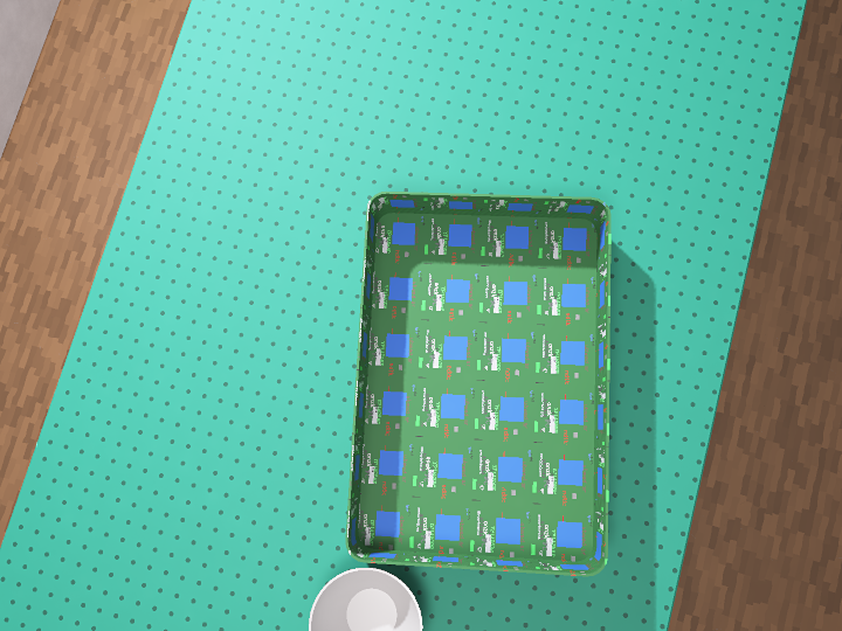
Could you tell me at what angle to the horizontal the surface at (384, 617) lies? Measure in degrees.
0

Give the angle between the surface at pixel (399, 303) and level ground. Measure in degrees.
0

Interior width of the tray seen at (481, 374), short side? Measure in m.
0.201

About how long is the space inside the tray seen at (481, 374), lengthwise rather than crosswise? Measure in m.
0.300

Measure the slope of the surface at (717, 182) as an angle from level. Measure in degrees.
0

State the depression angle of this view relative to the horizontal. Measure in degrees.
80

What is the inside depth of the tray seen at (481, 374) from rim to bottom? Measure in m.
0.055

